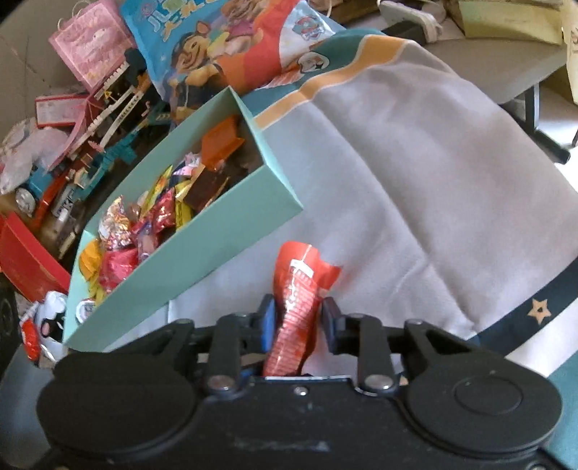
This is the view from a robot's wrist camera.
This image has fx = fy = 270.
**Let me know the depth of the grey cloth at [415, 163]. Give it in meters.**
0.190m

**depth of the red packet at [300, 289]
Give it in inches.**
5.5in

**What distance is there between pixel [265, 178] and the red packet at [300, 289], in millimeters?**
89mm

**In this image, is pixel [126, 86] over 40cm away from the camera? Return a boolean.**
True

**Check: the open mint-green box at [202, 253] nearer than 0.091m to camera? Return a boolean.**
False

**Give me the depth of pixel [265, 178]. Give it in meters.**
0.188m

